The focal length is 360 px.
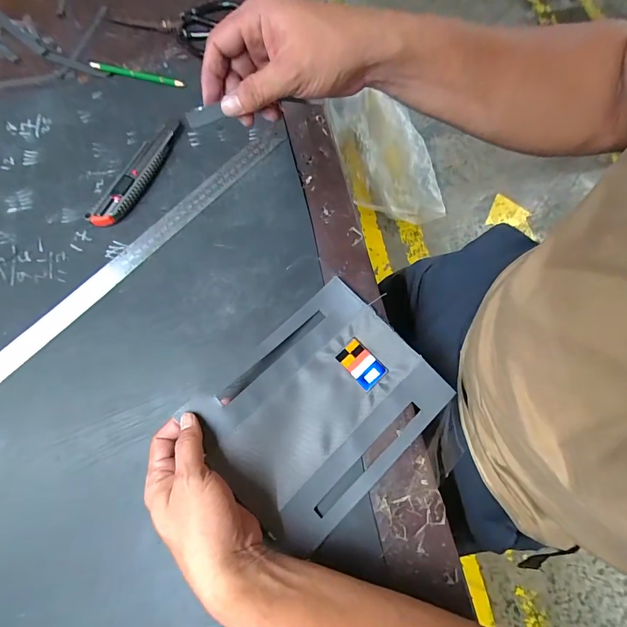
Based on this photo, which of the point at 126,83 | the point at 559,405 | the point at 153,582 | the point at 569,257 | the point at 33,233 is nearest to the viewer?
the point at 559,405

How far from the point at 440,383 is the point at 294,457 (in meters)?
0.163

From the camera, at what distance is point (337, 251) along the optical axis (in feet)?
1.372

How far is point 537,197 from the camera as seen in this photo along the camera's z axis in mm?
1319

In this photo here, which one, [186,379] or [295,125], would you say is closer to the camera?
[186,379]

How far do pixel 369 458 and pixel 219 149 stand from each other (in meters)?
0.408

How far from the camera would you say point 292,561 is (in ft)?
0.920

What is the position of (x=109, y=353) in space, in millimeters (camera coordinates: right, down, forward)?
(-222, 44, 396)

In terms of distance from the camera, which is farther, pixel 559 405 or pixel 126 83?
pixel 126 83

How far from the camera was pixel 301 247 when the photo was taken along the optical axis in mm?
414

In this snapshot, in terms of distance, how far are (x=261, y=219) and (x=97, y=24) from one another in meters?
0.439

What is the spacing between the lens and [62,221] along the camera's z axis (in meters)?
0.445

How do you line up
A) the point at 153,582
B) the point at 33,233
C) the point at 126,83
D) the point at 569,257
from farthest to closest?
the point at 126,83
the point at 33,233
the point at 153,582
the point at 569,257

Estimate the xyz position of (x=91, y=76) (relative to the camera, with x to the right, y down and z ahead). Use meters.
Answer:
(-0.315, -0.335, 0.515)

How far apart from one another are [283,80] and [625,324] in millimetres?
293

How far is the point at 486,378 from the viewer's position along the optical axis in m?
0.340

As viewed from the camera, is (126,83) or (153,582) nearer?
(153,582)

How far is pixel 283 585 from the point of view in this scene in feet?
0.854

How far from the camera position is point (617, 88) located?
301 millimetres

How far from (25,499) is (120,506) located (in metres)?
0.097

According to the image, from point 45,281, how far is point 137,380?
16.9cm

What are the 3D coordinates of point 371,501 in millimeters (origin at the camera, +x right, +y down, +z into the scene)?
(54, 177, 344)

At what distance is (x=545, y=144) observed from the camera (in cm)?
34.5
